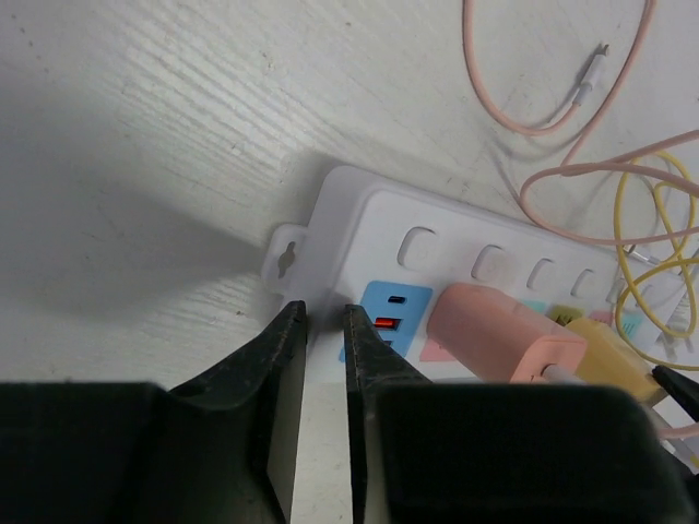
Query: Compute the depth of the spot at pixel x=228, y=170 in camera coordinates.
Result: approx. 14.1 centimetres
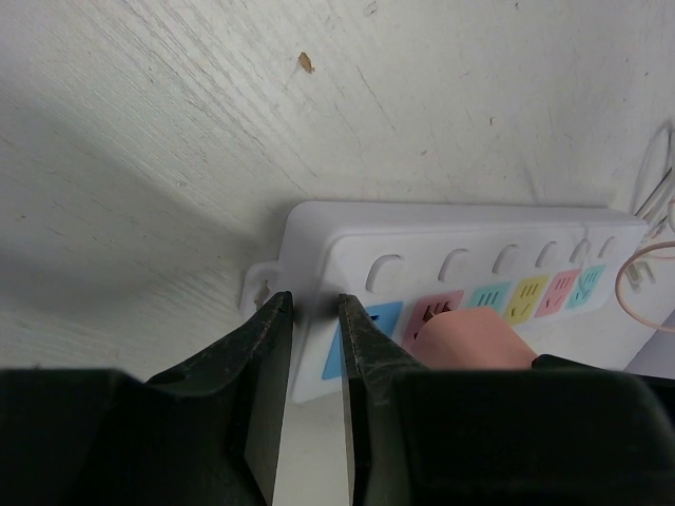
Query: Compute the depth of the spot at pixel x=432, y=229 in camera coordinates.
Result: approx. 16.3 centimetres
